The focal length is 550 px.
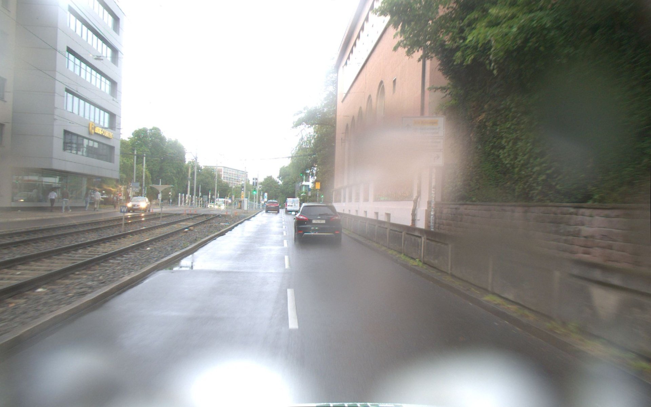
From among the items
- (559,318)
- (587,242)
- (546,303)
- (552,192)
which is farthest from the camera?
(552,192)

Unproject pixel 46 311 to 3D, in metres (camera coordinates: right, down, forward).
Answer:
(-3.54, 1.32, 6.81)

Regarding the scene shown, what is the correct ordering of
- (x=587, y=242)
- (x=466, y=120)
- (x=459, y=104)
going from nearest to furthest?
(x=587, y=242) → (x=466, y=120) → (x=459, y=104)

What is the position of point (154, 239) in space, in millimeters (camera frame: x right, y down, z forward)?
(-6899, 1474, 21352)

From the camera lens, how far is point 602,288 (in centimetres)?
595

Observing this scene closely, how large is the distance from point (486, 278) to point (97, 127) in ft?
153

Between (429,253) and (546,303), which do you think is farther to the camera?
(429,253)

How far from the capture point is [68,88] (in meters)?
42.0

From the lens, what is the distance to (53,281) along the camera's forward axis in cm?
968

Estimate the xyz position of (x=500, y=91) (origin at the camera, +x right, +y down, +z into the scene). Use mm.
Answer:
(4409, -2687, 14218)

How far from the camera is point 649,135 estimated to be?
28.7 feet

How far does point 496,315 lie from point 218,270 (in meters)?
6.33

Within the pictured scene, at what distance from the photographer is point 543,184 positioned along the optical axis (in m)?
12.6

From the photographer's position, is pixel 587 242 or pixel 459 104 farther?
pixel 459 104

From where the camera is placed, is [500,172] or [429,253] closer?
[429,253]

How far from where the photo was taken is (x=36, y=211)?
1704 inches

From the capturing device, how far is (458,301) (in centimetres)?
862

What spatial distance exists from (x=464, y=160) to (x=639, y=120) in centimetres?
851

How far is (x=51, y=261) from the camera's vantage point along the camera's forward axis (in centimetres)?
1290

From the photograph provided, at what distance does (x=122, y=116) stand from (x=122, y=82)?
125 inches

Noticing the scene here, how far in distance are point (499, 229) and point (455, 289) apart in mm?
4632

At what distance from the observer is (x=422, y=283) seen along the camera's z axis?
35.1 feet

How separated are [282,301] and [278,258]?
21.4 ft
